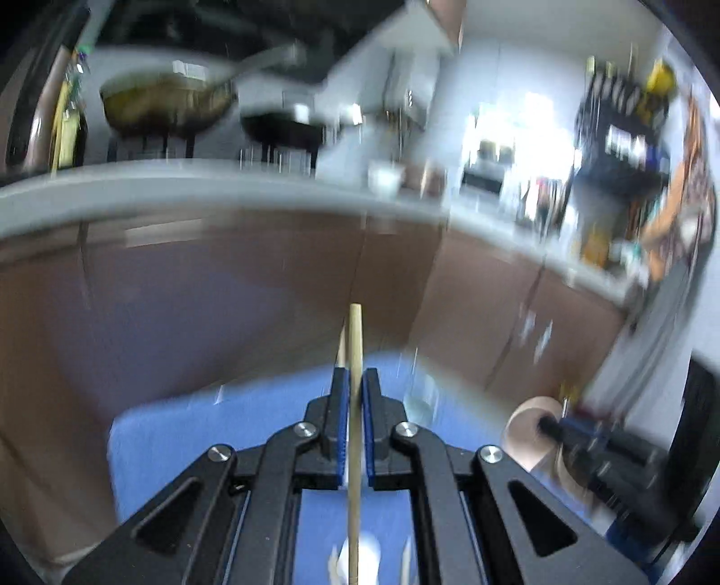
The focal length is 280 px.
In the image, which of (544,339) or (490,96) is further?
(490,96)

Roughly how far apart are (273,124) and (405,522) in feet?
2.803

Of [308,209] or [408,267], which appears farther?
[408,267]

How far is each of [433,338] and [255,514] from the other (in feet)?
4.145

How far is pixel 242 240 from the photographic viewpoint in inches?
14.98

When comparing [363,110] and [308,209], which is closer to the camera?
[308,209]

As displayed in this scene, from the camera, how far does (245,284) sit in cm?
42.2

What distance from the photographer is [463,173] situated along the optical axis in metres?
1.449

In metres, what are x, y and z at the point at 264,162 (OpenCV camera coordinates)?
(-0.261, -0.401, 0.686)

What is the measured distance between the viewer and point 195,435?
31.5cm

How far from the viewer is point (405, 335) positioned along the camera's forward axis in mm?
1270

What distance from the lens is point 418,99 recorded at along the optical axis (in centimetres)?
123.5

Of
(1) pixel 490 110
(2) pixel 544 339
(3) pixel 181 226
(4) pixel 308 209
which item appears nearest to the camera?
(3) pixel 181 226

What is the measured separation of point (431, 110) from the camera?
1440 millimetres

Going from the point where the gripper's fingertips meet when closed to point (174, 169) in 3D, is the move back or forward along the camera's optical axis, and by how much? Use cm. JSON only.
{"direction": "forward", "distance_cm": 11.5}

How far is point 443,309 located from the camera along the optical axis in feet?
3.874

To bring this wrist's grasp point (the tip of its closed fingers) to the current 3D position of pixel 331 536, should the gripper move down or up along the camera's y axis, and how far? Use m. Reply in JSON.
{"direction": "down", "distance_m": 0.242}

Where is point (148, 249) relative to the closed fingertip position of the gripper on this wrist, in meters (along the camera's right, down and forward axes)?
(-0.253, -0.100, 0.131)

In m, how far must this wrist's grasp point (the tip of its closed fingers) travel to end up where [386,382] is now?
0.434

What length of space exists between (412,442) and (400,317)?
103.8cm

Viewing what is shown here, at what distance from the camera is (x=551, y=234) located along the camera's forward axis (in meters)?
1.237

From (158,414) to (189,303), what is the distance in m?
0.183

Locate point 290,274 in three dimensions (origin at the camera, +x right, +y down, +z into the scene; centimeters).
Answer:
(-12.1, -5.2, 49.8)

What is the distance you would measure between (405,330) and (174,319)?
3.364ft

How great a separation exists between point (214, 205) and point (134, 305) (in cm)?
17.0

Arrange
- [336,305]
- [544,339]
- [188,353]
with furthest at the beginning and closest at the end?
[544,339] > [336,305] > [188,353]

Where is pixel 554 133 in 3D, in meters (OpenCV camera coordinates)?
(1.186, -1.012, 1.093)
